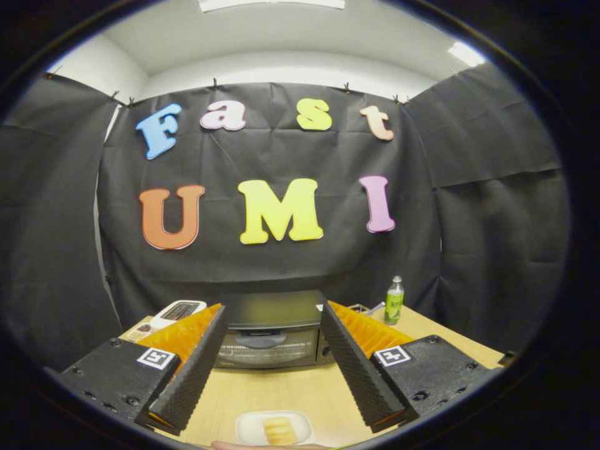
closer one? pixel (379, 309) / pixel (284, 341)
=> pixel (284, 341)
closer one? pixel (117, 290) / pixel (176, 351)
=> pixel (176, 351)
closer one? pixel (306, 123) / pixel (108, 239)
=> pixel (108, 239)
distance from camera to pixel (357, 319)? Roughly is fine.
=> 115mm
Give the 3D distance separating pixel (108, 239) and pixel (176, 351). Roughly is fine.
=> 964mm
